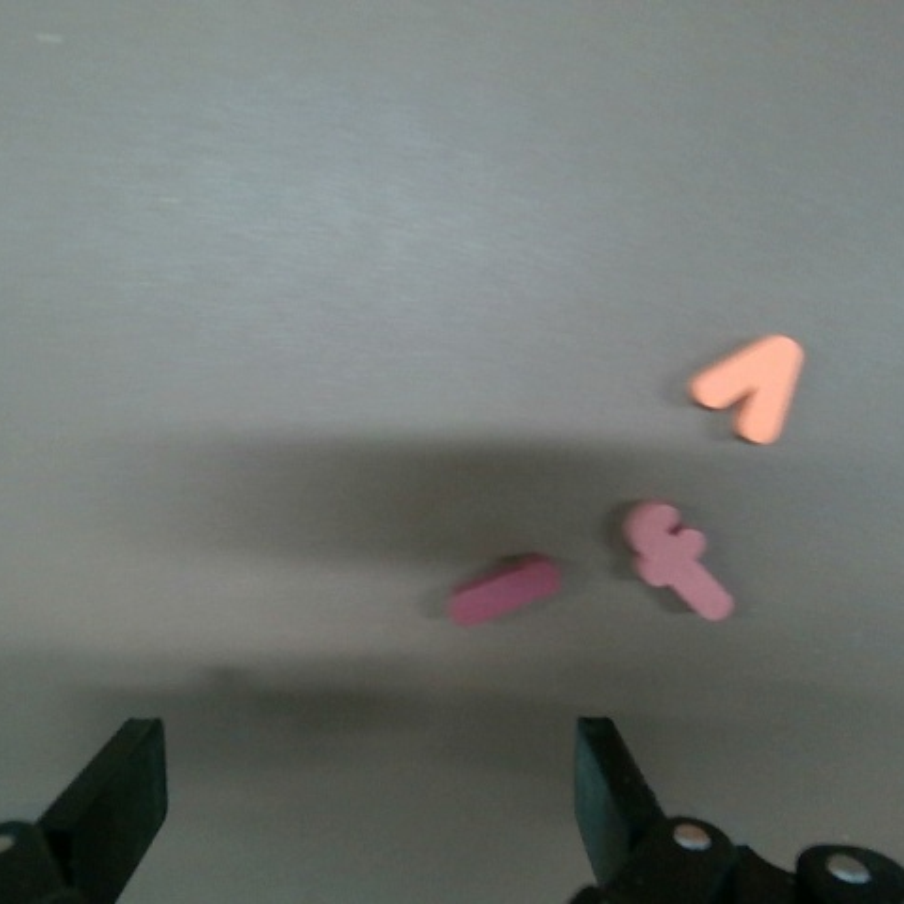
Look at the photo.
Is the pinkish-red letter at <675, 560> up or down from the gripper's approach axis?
Up.
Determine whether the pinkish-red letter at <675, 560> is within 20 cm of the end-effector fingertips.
Yes.
